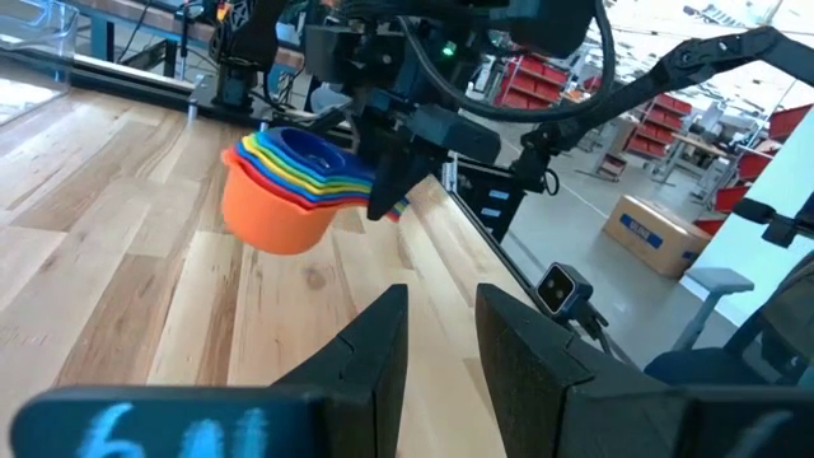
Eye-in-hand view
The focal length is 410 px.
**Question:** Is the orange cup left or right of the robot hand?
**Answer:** left

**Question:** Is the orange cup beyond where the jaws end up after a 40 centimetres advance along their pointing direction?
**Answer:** nope

